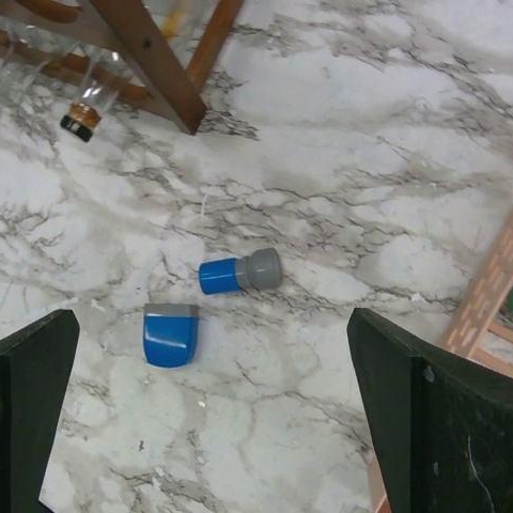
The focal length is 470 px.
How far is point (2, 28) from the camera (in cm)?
45.2
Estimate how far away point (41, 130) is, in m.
0.470
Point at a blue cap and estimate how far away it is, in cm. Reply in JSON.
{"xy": [169, 320], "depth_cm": 38.3}
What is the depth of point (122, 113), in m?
0.450
